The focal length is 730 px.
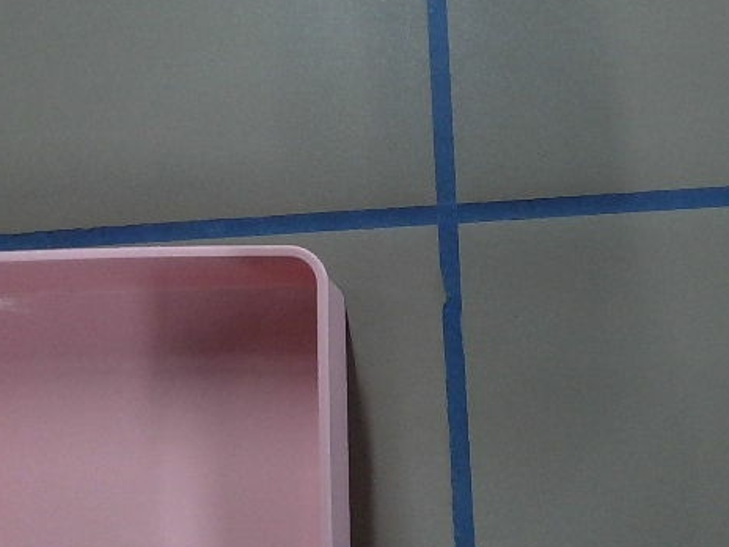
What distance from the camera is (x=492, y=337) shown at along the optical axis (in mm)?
368

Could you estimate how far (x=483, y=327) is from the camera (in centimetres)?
36.8

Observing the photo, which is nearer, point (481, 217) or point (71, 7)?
point (481, 217)

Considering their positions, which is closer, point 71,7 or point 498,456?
point 498,456

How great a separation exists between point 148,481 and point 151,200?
0.147 meters

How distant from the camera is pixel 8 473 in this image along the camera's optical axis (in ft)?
1.284

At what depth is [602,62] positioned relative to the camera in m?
0.367

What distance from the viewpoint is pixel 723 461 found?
0.352 m

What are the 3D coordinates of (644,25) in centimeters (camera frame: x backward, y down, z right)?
(-36.5, -12.7, 14.3)

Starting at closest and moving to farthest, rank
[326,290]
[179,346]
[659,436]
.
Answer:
[326,290] < [659,436] < [179,346]

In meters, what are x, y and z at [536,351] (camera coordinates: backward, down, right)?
(-0.365, 0.039, 0.087)

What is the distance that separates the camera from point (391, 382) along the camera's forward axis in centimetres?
37.2

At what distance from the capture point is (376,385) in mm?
373

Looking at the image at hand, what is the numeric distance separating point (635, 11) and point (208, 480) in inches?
12.83

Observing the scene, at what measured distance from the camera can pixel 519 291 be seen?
1.204 feet

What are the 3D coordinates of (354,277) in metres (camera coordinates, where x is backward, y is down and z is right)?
(-0.377, 0.002, -0.005)

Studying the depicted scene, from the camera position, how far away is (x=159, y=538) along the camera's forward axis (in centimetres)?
38.1

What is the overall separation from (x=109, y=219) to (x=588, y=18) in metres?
0.273

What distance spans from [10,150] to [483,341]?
0.276 m

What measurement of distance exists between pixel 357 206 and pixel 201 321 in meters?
0.101

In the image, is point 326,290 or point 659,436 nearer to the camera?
point 326,290

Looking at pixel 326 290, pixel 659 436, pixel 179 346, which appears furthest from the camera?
pixel 179 346

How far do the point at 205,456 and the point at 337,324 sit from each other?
11.7cm
